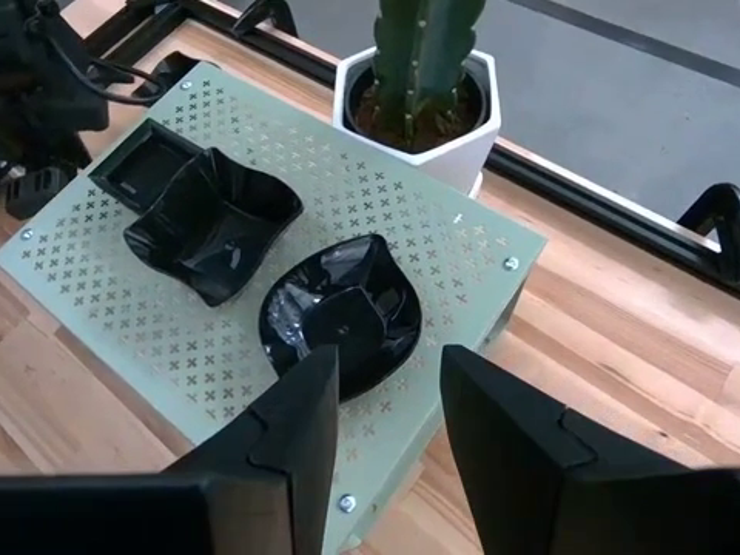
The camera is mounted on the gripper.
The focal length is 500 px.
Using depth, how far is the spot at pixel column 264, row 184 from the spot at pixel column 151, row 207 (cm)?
7.3 cm
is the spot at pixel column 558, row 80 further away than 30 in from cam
Yes
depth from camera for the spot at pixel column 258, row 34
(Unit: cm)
62.4 cm
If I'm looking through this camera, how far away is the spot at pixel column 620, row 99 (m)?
1.631 m
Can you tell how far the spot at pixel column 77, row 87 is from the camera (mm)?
412 mm
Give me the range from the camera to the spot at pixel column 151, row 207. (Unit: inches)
12.3 in
